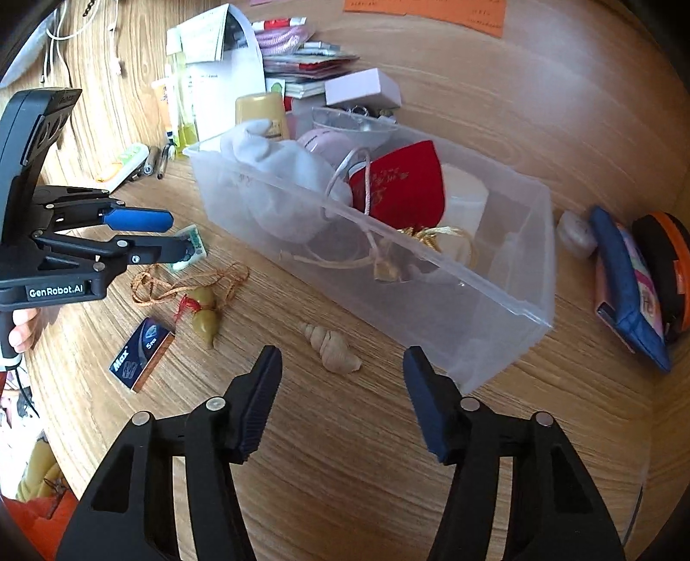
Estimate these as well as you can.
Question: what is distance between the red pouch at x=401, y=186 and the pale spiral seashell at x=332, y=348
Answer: 92 millimeters

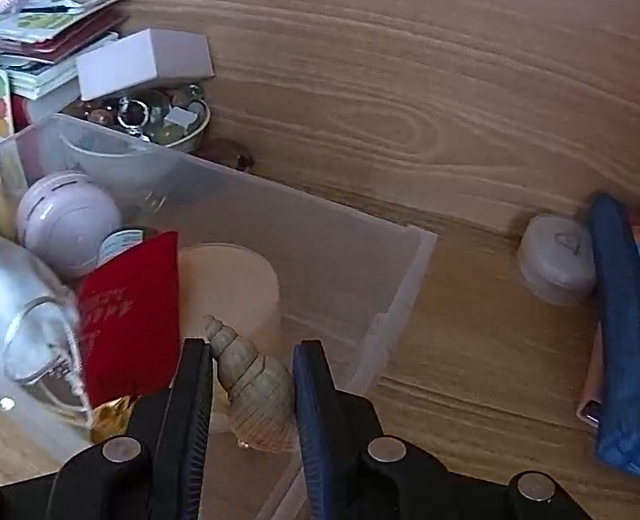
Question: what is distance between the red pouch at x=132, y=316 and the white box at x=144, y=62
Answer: 178 millimeters

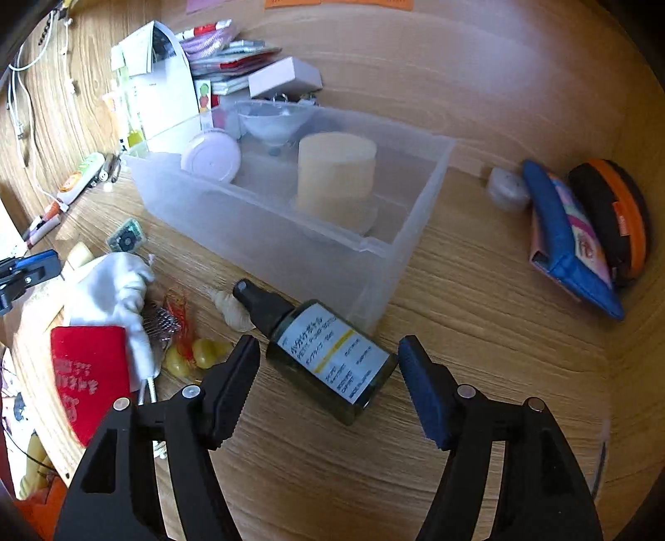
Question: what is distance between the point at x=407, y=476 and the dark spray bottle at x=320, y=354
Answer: 81 millimeters

